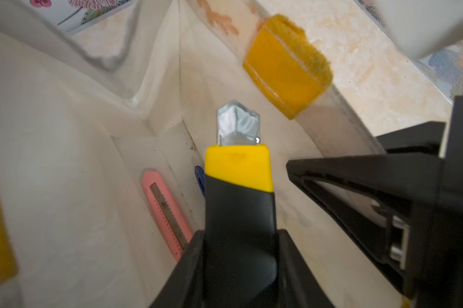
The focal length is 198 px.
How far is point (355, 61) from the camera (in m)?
0.39
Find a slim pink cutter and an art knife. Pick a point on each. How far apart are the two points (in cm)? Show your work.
Slim pink cutter: pixel (166, 212), depth: about 24.8 cm
Art knife: pixel (239, 172), depth: about 8.5 cm
Difference across the image: about 12.3 cm
Depth difference = 24.8 - 8.5 = 16.3 cm
Distance = sqrt(difference across the image^2 + depth difference^2) = sqrt(12.3^2 + 16.3^2) = 20.4 cm
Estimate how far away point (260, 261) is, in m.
0.07
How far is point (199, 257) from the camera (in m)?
0.08
